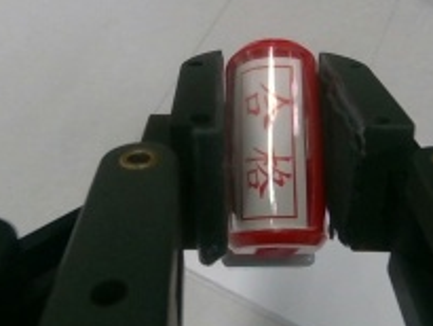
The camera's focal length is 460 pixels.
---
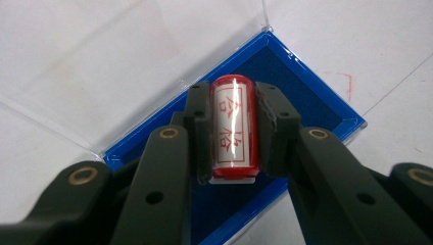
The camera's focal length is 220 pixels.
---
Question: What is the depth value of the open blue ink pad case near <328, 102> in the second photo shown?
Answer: 13.0 cm

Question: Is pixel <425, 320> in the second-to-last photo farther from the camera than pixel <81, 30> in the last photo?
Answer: nope

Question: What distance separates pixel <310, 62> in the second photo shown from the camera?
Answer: 15.3 cm

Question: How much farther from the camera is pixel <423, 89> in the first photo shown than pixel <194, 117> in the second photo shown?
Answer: 16.5 cm

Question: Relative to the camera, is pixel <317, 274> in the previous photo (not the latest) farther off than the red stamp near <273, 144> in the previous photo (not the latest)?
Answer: yep

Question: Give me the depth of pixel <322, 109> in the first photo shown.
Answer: 10.6 cm

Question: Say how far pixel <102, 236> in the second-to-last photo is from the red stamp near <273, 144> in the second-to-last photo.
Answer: 4.8 cm

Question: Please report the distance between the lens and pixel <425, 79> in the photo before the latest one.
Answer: 25.3 cm

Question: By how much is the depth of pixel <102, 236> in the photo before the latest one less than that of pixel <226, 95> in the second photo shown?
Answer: 4.1 cm

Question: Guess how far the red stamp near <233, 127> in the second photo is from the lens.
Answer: 10.1 cm

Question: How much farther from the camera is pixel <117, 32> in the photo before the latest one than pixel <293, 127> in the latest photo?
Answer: 17.5 cm

